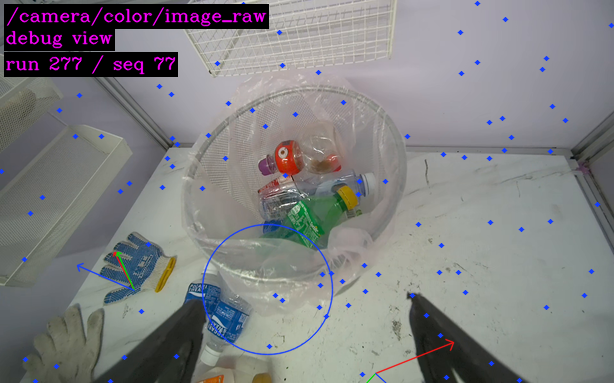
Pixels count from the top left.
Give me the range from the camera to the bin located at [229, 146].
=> approx. 32.5 cm
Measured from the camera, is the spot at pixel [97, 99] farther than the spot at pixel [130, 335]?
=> yes
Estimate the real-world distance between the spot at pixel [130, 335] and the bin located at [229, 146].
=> approx. 46.7 cm
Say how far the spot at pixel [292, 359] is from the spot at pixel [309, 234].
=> approx. 25.9 cm
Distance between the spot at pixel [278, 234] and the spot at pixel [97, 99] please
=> approx. 69.2 cm
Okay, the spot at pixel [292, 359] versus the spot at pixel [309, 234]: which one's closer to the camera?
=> the spot at pixel [309, 234]
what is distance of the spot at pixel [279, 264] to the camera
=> approx. 18.8 cm
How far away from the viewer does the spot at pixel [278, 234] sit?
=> approx. 30.3 cm
